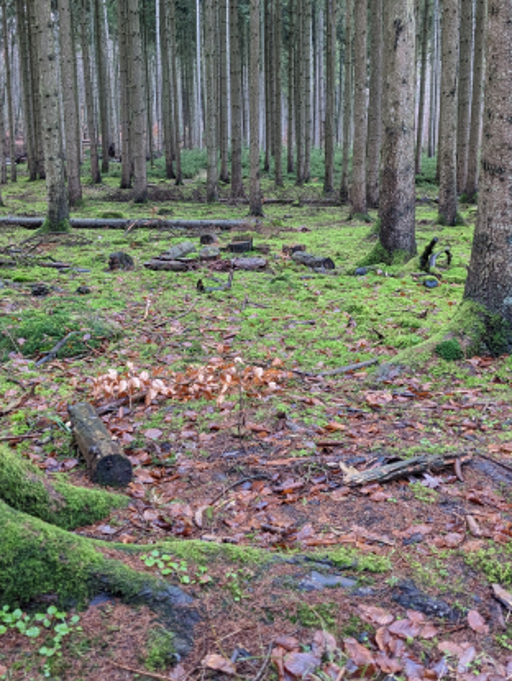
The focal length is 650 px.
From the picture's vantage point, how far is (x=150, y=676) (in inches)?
97.7

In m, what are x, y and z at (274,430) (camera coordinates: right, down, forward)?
(0.13, 0.65, 4.86)

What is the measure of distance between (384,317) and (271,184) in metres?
18.4

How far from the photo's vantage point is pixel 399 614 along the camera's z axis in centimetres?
293

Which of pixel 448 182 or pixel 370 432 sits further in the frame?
pixel 448 182

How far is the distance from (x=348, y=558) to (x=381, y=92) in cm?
1241

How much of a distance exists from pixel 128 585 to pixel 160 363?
352 cm

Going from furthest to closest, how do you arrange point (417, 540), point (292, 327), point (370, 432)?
point (292, 327)
point (370, 432)
point (417, 540)

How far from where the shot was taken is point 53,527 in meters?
2.91

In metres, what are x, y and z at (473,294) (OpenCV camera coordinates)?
(1.94, -0.42, 5.86)

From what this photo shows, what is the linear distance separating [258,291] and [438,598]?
21.2 feet

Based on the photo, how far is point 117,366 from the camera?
20.3ft

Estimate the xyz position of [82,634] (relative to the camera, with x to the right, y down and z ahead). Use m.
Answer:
(-0.67, 1.12, 2.58)

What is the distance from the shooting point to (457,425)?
15.4 ft

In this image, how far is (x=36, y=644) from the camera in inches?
98.6

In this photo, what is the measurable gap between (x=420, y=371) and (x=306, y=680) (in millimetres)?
3493

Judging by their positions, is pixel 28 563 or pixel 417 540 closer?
pixel 28 563

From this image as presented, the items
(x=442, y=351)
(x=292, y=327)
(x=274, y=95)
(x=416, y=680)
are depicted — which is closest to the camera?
(x=416, y=680)

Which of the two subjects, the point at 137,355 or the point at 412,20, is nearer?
the point at 137,355

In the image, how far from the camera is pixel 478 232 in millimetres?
5777

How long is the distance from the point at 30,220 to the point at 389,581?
13.1 m

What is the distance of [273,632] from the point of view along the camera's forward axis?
2.77 m

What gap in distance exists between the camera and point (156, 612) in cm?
276
